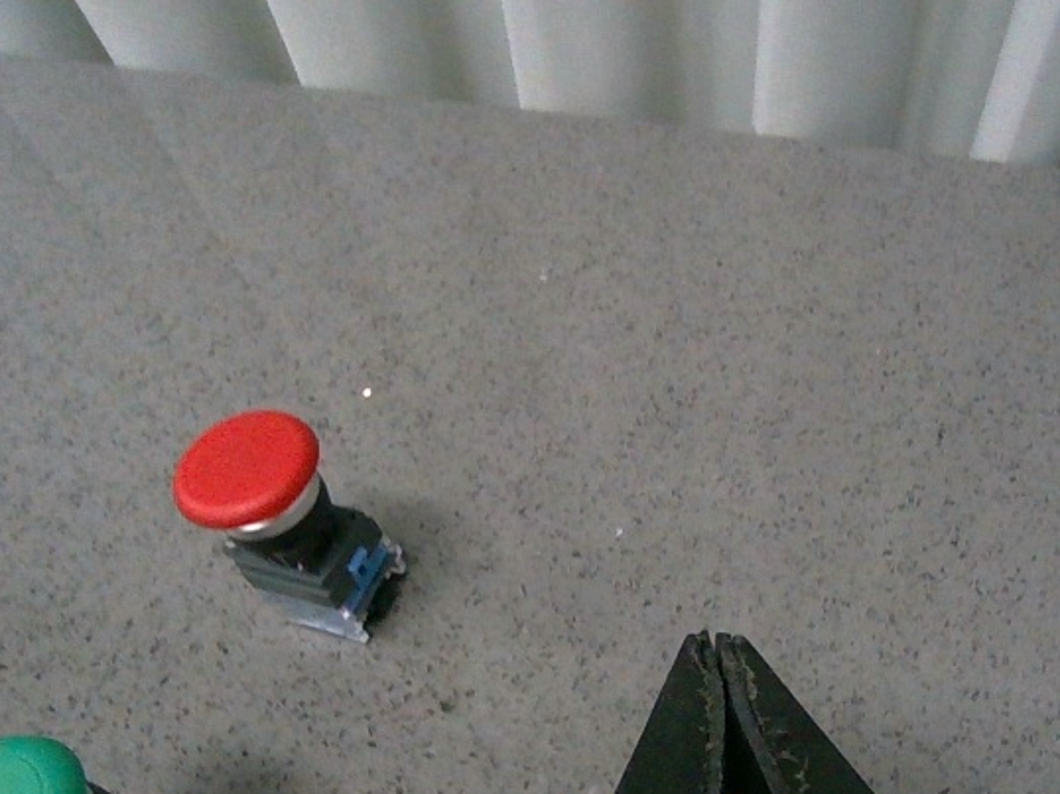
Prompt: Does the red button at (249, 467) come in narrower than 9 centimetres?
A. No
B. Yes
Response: B

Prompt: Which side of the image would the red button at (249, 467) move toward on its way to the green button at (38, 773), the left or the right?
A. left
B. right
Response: A

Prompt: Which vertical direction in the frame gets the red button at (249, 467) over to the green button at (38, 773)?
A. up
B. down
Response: B

